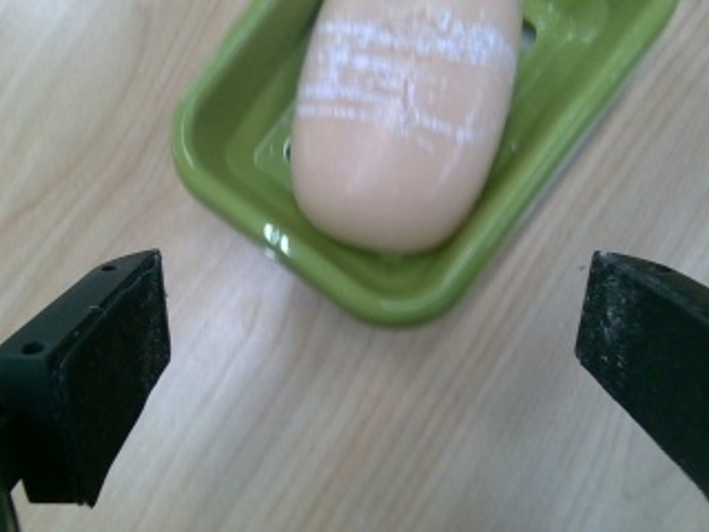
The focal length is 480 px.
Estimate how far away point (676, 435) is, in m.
0.073
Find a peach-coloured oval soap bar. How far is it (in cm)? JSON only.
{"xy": [410, 63], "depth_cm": 12.1}
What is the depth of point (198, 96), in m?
0.130
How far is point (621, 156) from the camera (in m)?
0.152
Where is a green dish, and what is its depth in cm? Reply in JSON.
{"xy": [588, 36], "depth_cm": 13.9}
